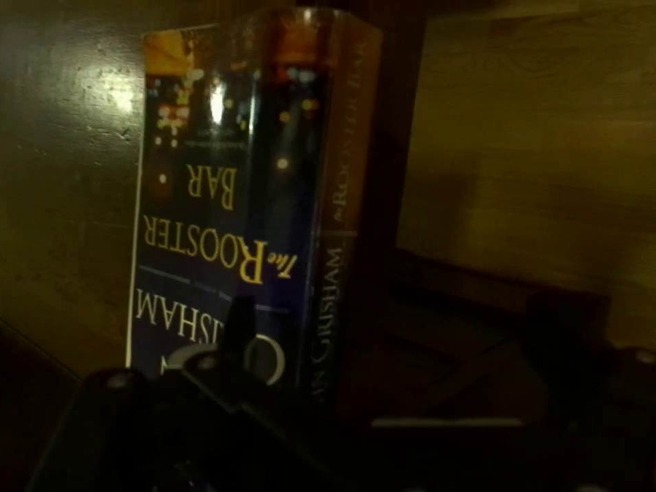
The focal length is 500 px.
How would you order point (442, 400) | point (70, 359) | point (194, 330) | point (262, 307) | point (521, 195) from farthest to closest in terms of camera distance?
point (521, 195), point (442, 400), point (70, 359), point (194, 330), point (262, 307)

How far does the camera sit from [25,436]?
1.335ft

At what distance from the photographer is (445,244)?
1.054 meters

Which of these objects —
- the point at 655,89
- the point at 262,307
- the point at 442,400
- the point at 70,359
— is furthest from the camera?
the point at 655,89

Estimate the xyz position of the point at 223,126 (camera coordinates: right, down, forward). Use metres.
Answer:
(-0.042, -0.048, 0.201)

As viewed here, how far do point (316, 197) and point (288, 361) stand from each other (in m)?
0.063

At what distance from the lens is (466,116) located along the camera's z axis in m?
1.019

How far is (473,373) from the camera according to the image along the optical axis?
1.494 ft

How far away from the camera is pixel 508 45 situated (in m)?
0.966

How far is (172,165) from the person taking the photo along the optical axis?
0.221 metres

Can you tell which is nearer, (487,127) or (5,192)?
(5,192)

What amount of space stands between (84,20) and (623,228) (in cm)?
86.0

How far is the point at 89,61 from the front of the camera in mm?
319

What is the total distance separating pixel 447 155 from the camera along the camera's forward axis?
1045 millimetres

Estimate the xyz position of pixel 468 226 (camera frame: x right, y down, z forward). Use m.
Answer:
(0.280, -0.039, 1.026)

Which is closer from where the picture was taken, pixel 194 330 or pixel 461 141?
pixel 194 330

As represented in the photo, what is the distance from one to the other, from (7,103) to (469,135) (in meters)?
0.830

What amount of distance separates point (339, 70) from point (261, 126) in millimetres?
35

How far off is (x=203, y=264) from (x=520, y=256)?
0.865m

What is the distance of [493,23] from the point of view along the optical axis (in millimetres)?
979

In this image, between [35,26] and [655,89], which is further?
[655,89]

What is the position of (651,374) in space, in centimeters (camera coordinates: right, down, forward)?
(6.7, 2.7, 10.8)

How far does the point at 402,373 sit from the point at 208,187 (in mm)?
295
